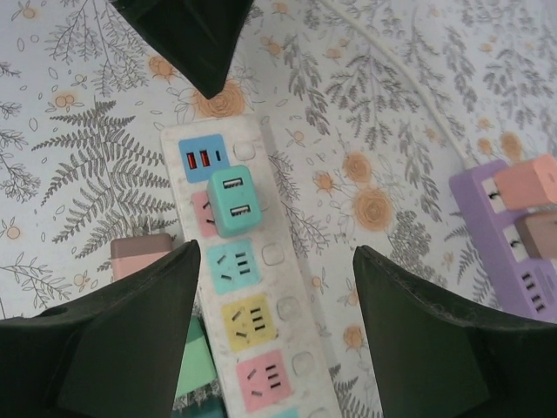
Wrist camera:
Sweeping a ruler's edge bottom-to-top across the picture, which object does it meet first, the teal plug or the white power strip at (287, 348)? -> the white power strip
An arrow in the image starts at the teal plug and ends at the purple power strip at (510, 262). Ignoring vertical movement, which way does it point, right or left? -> right
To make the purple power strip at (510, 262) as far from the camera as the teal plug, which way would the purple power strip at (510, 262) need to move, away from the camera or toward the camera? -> toward the camera
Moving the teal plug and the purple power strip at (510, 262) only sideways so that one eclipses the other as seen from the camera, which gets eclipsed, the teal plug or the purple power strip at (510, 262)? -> the purple power strip
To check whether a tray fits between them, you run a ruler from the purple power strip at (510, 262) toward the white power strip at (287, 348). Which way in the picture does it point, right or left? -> left
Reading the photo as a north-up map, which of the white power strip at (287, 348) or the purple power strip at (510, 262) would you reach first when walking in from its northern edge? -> the purple power strip
